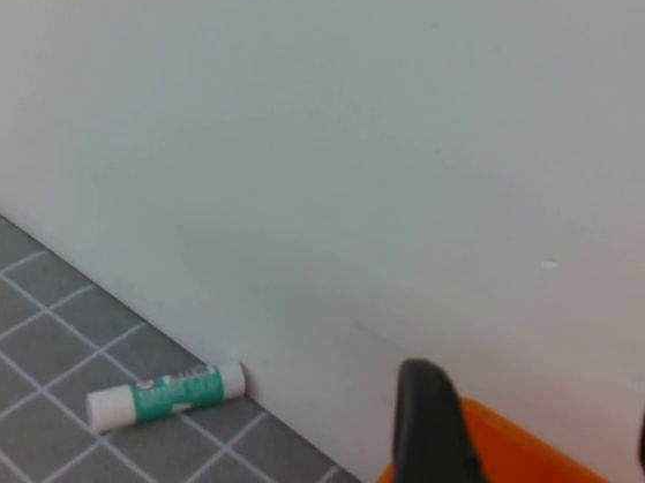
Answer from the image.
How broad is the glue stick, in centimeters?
It's about 2.1 cm across.
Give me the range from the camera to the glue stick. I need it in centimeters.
The glue stick sits about 36.2 cm away.
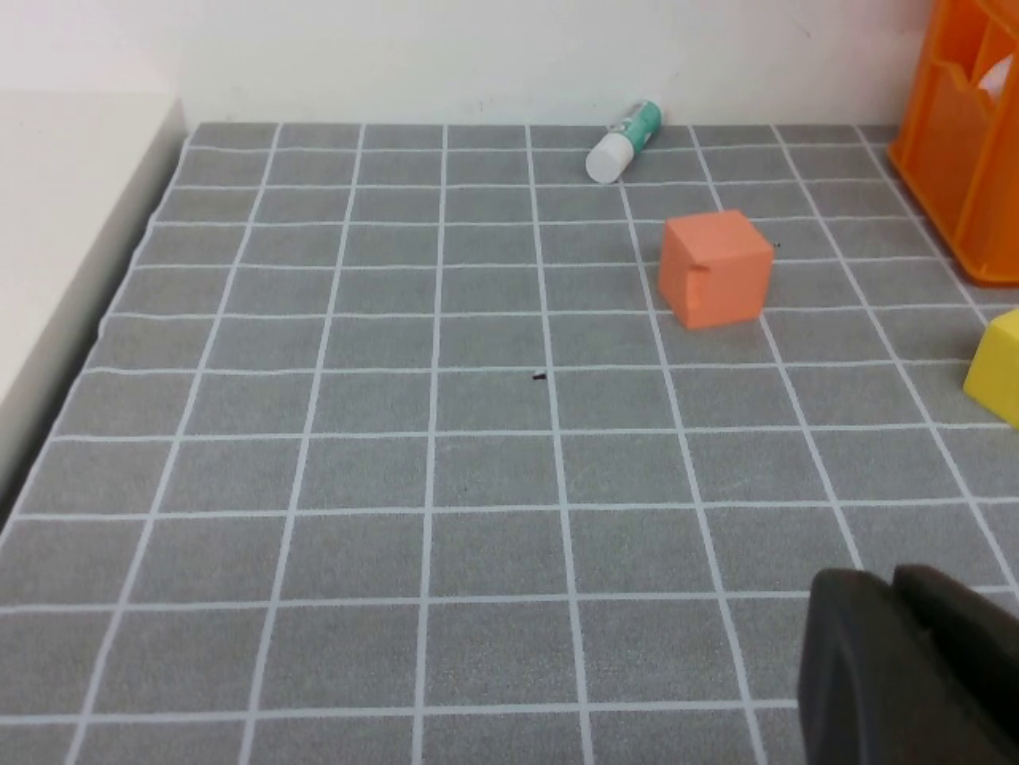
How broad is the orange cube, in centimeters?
It's about 5.0 cm across.
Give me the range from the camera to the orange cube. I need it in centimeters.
The orange cube sits about 41.0 cm away.
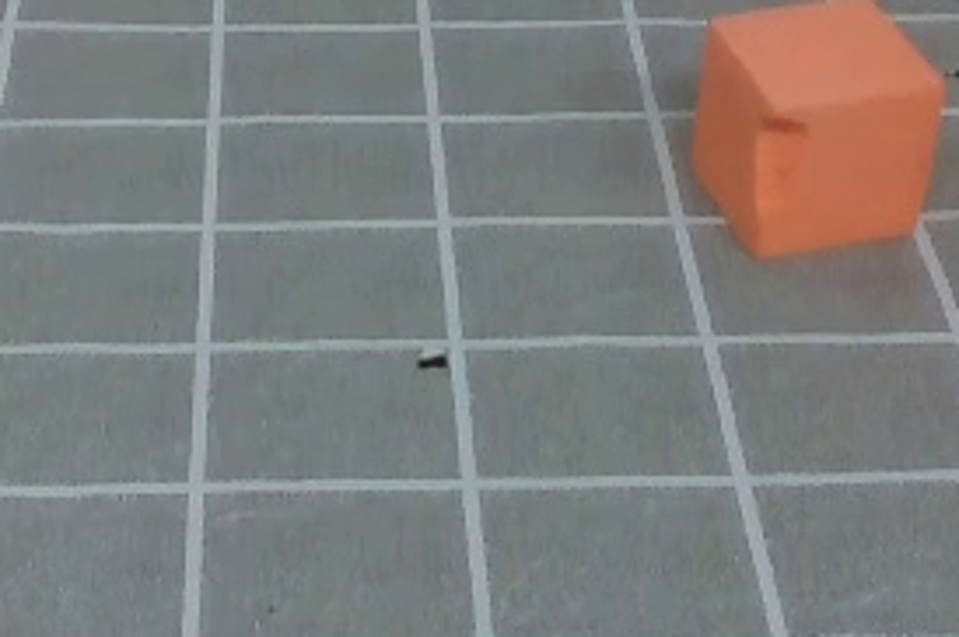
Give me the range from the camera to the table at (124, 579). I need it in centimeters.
The table sits about 36.1 cm away.
